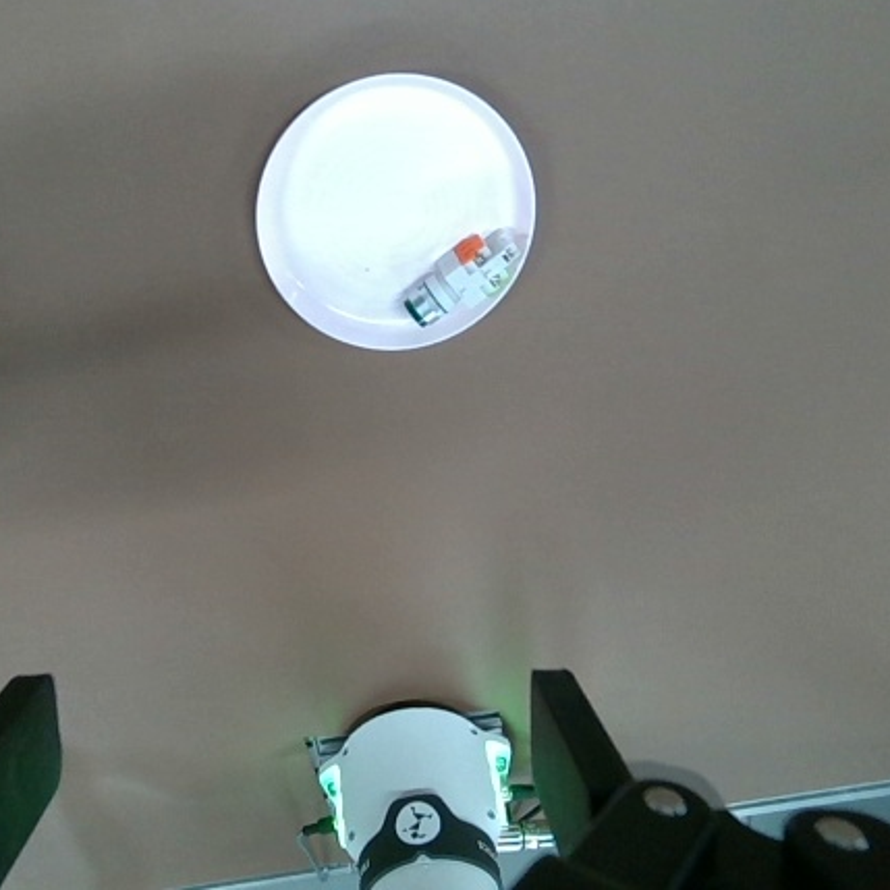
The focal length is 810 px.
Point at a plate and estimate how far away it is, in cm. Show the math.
Location: (399, 164)
Opposite edges: (258, 211), (534, 211)
Span in pixels = 534 - 258 = 276 px
Physical span ≈ 18.3 cm
Distance from the camera = focal length · physical span / span in pixels = 810 · 18.3 / 276 = 53.7 cm
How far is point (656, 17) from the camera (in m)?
0.49
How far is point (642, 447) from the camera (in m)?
0.64
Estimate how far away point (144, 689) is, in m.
0.73
